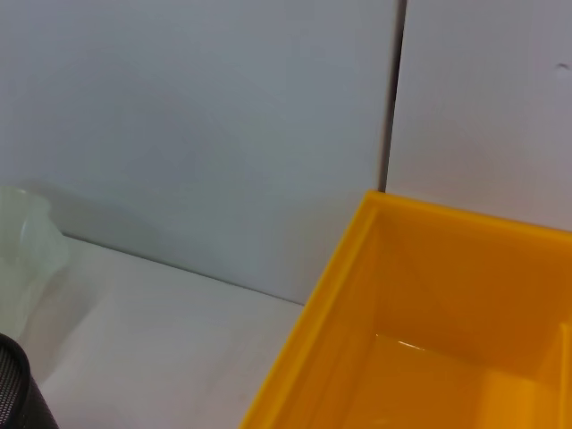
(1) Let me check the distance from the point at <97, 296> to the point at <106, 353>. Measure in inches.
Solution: roughly 2.4 in
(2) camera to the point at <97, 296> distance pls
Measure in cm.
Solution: roughly 42.9 cm
